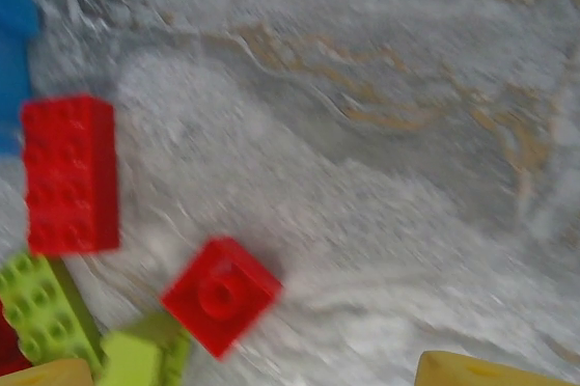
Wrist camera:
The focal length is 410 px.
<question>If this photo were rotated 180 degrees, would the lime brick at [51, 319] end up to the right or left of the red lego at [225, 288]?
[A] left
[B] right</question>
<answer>B</answer>
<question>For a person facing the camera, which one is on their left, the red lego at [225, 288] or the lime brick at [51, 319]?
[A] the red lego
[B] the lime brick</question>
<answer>A</answer>
